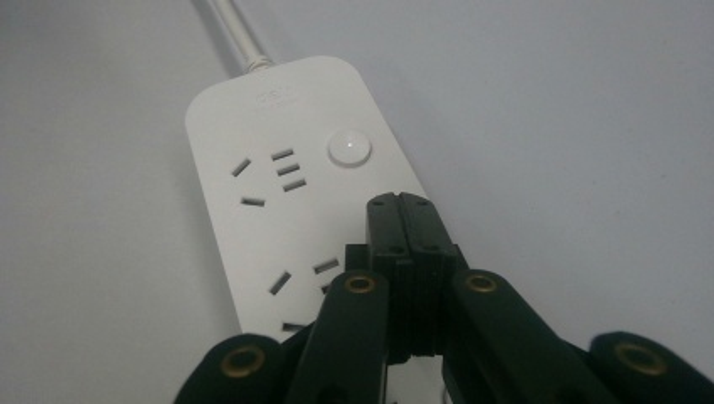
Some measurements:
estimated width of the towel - Not found
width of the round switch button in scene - 15 mm
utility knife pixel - Not in this picture
